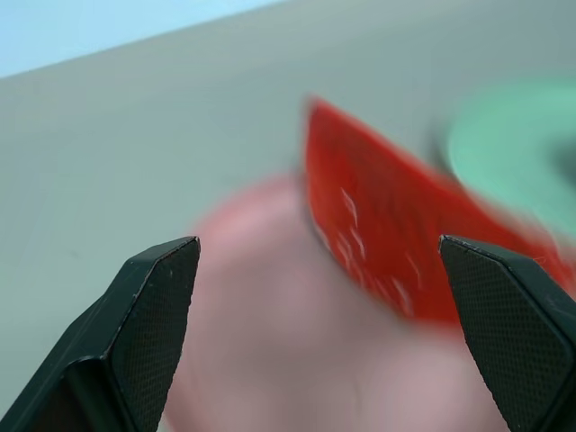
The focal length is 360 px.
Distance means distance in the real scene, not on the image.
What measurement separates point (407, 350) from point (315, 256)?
0.242 ft

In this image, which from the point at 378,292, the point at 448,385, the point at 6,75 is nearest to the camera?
the point at 448,385

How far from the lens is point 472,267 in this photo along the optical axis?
0.086 meters

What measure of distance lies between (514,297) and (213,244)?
187 millimetres

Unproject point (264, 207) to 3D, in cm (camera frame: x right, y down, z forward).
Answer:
(-1.7, -0.7, 24.7)

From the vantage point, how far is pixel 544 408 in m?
0.061

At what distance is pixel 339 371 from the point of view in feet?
0.577

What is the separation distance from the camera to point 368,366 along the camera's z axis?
0.175 meters

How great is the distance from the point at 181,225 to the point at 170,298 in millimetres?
185

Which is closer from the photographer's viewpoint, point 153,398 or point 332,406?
point 153,398

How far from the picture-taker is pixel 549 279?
7.1cm

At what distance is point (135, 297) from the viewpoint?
6.6cm

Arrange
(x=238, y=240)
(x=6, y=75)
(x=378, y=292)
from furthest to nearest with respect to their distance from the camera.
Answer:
1. (x=6, y=75)
2. (x=238, y=240)
3. (x=378, y=292)

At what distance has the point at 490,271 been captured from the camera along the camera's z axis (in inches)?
3.07

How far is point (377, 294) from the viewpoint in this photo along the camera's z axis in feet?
0.649

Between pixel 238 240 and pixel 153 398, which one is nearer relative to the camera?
pixel 153 398

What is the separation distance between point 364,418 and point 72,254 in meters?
0.220

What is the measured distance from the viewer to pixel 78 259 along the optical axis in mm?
248

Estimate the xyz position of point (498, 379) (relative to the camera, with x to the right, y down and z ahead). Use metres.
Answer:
(0.045, 0.035, 0.075)

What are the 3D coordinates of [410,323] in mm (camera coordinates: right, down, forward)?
(64, 55, 185)
